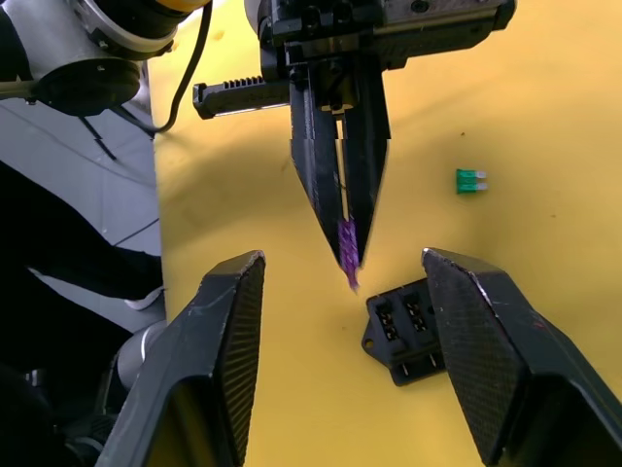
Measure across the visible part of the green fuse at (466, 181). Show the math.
Actual size ≈ 1.8 cm
Opposite edges: (456, 181), (484, 181)
Size in the image = 484 - 456 = 28 px
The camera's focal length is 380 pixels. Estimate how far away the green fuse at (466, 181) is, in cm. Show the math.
Distance from the camera = focal length · actual size / size in the image = 380 · 1.8 / 28 = 24.4 cm
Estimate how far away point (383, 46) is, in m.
0.14
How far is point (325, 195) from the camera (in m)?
0.12
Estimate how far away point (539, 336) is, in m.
0.06
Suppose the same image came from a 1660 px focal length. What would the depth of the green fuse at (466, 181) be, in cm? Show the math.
Distance from the camera = focal length · actual size / size in the image = 1660 · 1.8 / 28 = 106.7 cm
